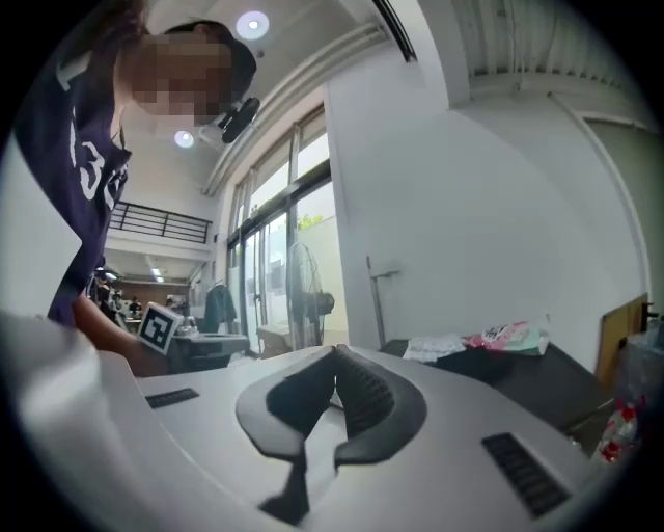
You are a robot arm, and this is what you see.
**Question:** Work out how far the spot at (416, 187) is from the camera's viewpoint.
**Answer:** 94.7 cm

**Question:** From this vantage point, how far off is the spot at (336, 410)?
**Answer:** 29.8 cm

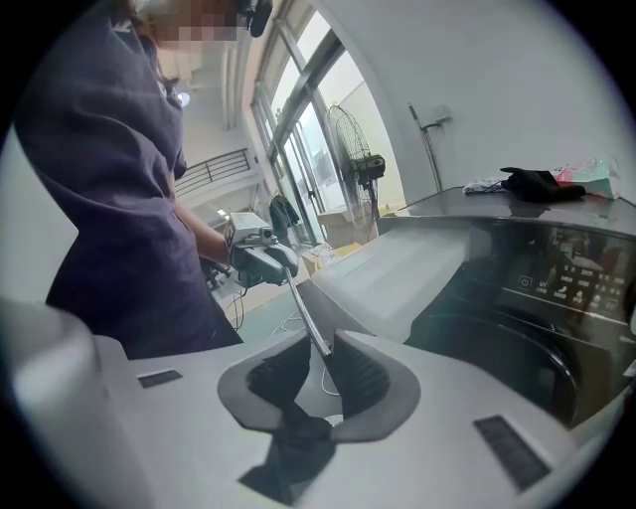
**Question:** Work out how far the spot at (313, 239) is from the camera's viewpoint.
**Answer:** 336.4 cm

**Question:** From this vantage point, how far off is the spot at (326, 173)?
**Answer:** 208.1 cm

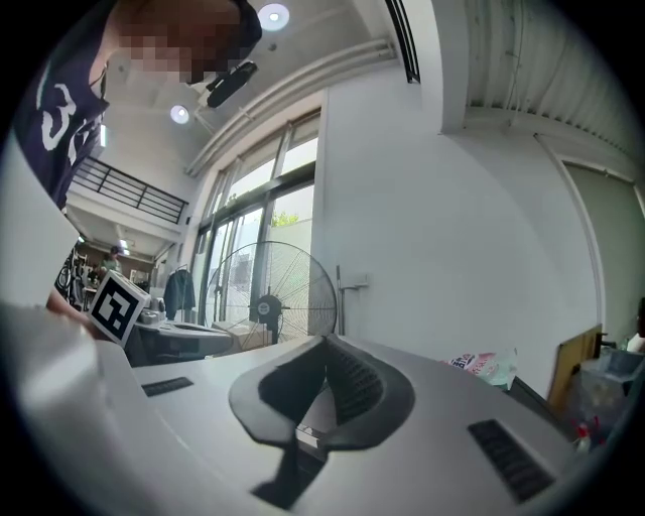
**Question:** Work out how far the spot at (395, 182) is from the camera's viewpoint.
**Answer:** 101.2 cm

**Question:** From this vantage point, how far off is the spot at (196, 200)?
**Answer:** 320.8 cm

